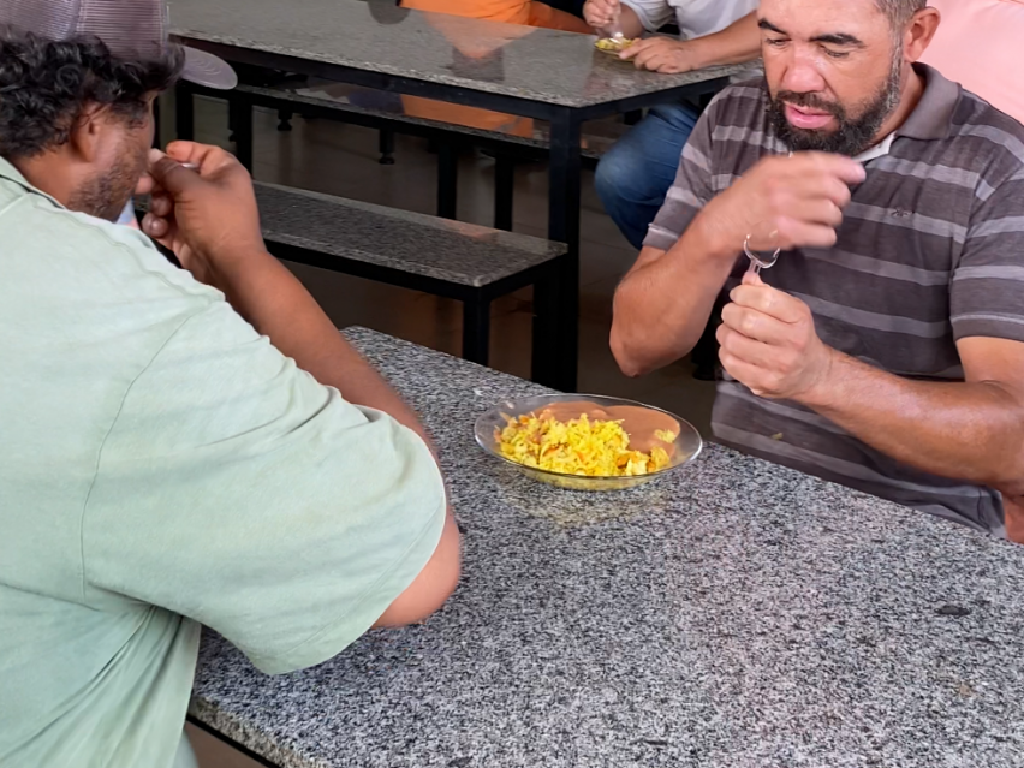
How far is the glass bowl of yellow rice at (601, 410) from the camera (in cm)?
146.8
